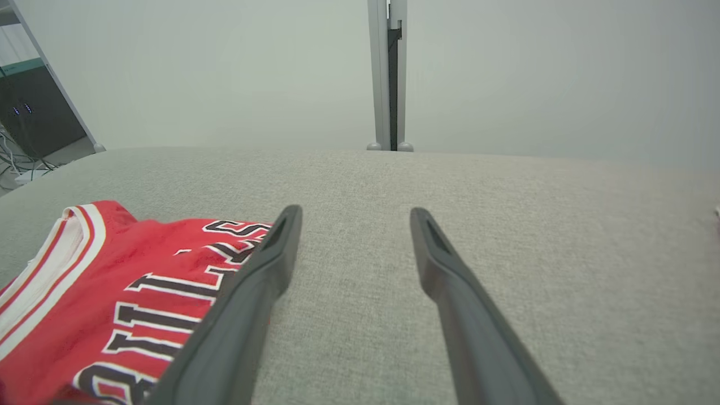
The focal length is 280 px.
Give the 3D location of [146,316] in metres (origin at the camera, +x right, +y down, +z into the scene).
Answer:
(-0.115, 0.061, 0.146)

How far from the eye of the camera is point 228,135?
0.76 metres

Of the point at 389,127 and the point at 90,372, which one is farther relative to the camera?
the point at 389,127

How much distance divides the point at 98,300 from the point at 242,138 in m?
0.68

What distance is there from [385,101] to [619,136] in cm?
49.2

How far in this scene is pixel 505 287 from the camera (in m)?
0.18

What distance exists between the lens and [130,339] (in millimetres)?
138

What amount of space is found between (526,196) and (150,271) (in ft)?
1.01

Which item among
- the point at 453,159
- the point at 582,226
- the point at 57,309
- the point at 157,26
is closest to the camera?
the point at 57,309

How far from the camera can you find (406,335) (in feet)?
0.53

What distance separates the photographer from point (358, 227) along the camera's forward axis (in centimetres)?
24.4

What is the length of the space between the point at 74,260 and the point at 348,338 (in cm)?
20.0

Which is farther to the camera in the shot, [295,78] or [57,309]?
[295,78]

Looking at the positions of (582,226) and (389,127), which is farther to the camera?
(389,127)

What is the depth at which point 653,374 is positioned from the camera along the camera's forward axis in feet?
0.44

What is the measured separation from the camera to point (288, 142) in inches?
29.14

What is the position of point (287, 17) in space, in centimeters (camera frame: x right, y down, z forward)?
(-15.2, -38.8, 56.9)

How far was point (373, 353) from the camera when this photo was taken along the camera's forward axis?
156 mm

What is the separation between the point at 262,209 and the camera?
0.28 metres

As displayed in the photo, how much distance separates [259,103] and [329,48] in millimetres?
228

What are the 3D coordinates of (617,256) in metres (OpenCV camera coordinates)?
(0.188, 0.040, 0.197)

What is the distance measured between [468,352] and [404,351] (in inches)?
4.24

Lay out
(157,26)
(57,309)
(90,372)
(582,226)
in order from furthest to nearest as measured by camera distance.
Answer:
(157,26) > (582,226) > (57,309) > (90,372)
